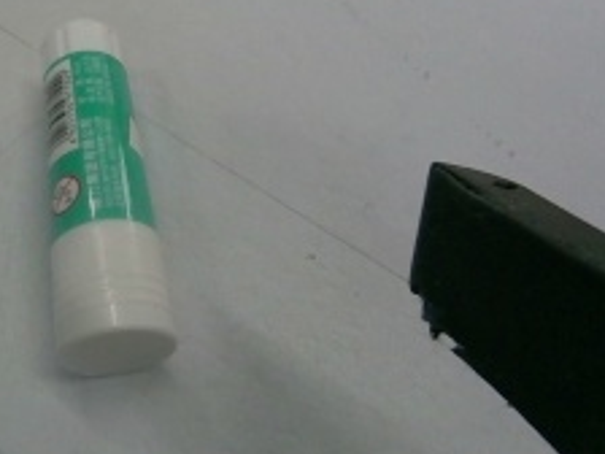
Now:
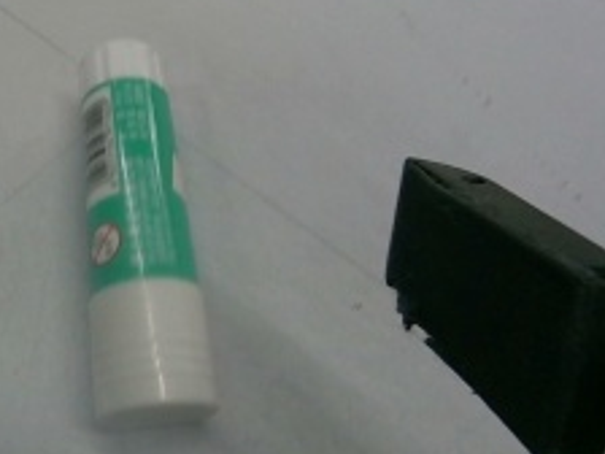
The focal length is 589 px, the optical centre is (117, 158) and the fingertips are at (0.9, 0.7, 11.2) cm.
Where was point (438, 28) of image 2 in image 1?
[378, 15]
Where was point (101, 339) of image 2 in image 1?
[59, 278]
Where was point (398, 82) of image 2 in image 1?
[342, 61]
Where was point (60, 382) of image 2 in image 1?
[22, 337]
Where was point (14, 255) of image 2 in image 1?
out of view
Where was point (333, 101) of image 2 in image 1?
[283, 79]
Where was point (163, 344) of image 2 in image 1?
[116, 277]
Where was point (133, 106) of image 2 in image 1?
[91, 75]
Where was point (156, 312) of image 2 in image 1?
[110, 248]
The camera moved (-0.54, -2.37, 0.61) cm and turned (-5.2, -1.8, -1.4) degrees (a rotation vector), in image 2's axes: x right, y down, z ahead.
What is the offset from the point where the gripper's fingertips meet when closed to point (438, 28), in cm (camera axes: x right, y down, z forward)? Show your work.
In image 1: (378, 15)
Lens distortion: small
Corrected for the turn = (378, 15) rotated by (5.2, 1.8, 1.4) degrees = (412, -39)
Parallax in y = -39 - 28 = -67 px
Pixels from centre = -39 - 158 = -197 px
Depth = (focal length * move down - pixels from centre * move ahead) / parallax = (589 * (-2.37) - (-197) * 0.61) / (-67) = (-1395.93 - (-120.17)) / (-67) = -1275.76 / (-67) = 19.0 cm
Right of the camera = (x - centre x) * depth / focal length = (438 - 117) * 19.0 / 589 = 10.4 cm
Down from the camera = (y - centre y) * depth / focal length = (28 - 158) * 19.0 / 589 = -4.2 cm
From the fingertips = (right, down, depth) - fingertips = (10.4, -4.2, 19.0) - (0.9, 0.7, 11.2) = (9.5, -4.9, 7.8) cm
Between the fingers? no
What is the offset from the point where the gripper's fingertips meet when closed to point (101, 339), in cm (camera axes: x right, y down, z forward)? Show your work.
In image 1: (59, 278)
Lens distortion: small
Corrected for the turn = (59, 278) rotated by (5.2, 1.8, 1.4) degrees = (76, 222)
Parallax in y = 222 - 339 = -117 px
Pixels from centre = 222 - 158 = 64 px
Depth = (focal length * move down - pixels from centre * move ahead) / parallax = (589 * (-2.37) - 64 * 0.61) / (-117) = (-1395.93 - 39.04) / (-117) = -1434.97 / (-117) = 12.3 cm
Right of the camera = (x - centre x) * depth / focal length = (101 - 117) * 12.3 / 589 = -0.3 cm
Down from the camera = (y - centre y) * depth / focal length = (339 - 158) * 12.3 / 589 = 3.8 cm
From the fingertips = (right, down, depth) - fingertips = (-0.3, 3.8, 12.3) - (0.9, 0.7, 11.2) = (-1.2, 3.1, 1.1) cm
Between the fingers? no
